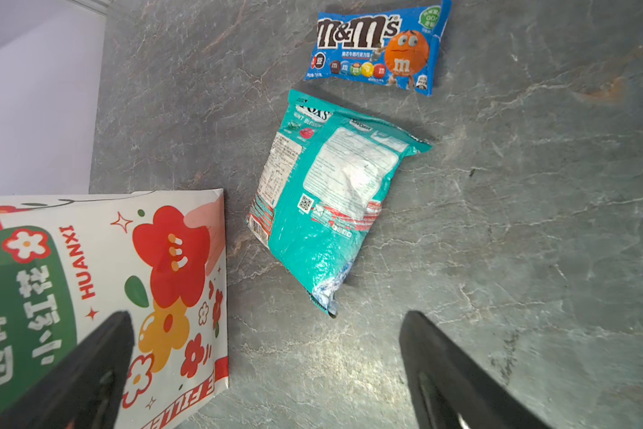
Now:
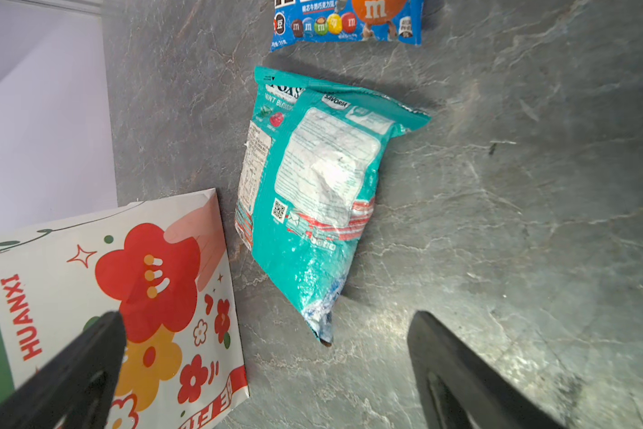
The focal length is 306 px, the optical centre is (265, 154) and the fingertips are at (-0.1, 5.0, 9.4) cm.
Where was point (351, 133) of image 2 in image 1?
[375, 149]
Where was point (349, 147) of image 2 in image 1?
[374, 158]
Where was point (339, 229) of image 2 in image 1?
[356, 220]
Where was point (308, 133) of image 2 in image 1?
[339, 145]
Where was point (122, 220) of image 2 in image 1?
[151, 199]
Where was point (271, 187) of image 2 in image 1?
[299, 184]
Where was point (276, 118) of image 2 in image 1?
[306, 132]
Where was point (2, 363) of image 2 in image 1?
[66, 297]
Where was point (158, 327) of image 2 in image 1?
[176, 298]
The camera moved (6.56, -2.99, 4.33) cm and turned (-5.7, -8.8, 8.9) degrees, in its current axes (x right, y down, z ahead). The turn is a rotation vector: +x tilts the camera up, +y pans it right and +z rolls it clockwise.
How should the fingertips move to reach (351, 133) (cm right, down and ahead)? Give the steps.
Match in image 1: (375, 149)
Lens distortion: small
With the camera's turn undone = (375, 149) rotated by (5.7, 8.8, -8.9) degrees = (428, 95)
Parallax in x = 428 - 351 = 77 px
Pixels from centre = 428 - 265 = 163 px
Depth = (focal length * move right - pixels from centre * move ahead) / parallax = (306 * 6.56 - 163 * 4.33) / 77 = (2007.36 - 705.79) / 77 = 1301.57 / 77 = 16.9 cm
Right of the camera ~ 4.7 cm
Down from the camera ~ -1.0 cm
From the fingertips = (right, down, depth) - fingertips = (4.7, -1.0, 16.9) - (-0.1, 5.0, 9.4) = (4.8, -6.0, 7.5) cm
Would the fingertips close on that exact spot? no
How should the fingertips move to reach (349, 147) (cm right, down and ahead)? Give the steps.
Match in image 1: (374, 158)
Lens distortion: small
With the camera's turn undone = (374, 158) rotated by (5.7, 8.8, -8.9) degrees = (428, 105)
Parallax in x = 428 - 349 = 79 px
Pixels from centre = 428 - 265 = 163 px
Depth = (focal length * move right - pixels from centre * move ahead) / parallax = (306 * 6.56 - 163 * 4.33) / 79 = (2007.36 - 705.79) / 79 = 1301.57 / 79 = 16.5 cm
Right of the camera = (x - centre x) * depth / focal length = (349 - 265) * 16.5 / 306 = 4.5 cm
Down from the camera = (y - centre y) * depth / focal length = (147 - 154) * 16.5 / 306 = -0.4 cm
From the fingertips = (right, down, depth) - fingertips = (4.5, -0.4, 16.5) - (-0.1, 5.0, 9.4) = (4.6, -5.4, 7.1) cm
Would the fingertips close on that exact spot? no
